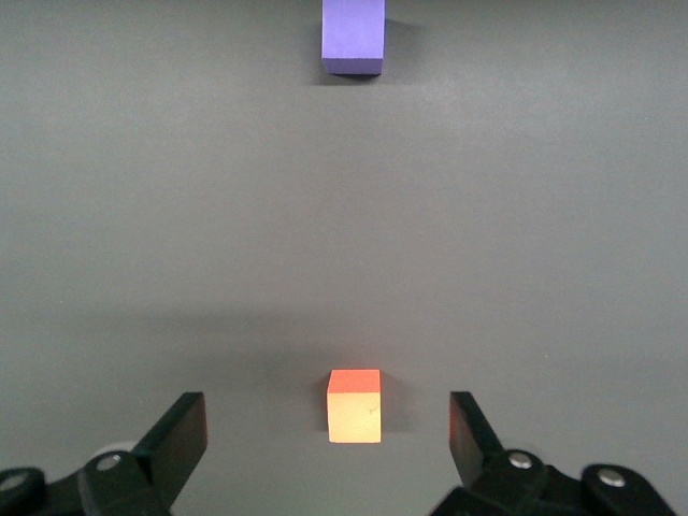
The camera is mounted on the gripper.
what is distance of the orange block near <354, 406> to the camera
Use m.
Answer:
0.473 meters.
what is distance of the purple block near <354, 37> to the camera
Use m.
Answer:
0.404 meters.
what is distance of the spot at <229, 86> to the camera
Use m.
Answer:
0.476 meters.
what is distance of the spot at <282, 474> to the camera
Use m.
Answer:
0.557 meters.
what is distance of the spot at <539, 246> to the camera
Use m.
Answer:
0.488 meters.
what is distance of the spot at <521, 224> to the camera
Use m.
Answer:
0.485 meters.
